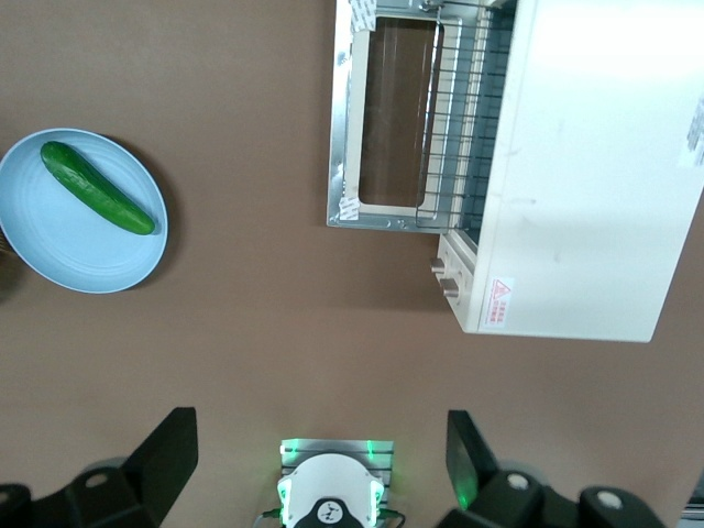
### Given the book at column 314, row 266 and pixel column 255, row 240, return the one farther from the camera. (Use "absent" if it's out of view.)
absent

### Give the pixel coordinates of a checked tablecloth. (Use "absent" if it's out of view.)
absent

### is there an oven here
yes

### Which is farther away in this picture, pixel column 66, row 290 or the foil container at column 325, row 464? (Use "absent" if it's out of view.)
absent

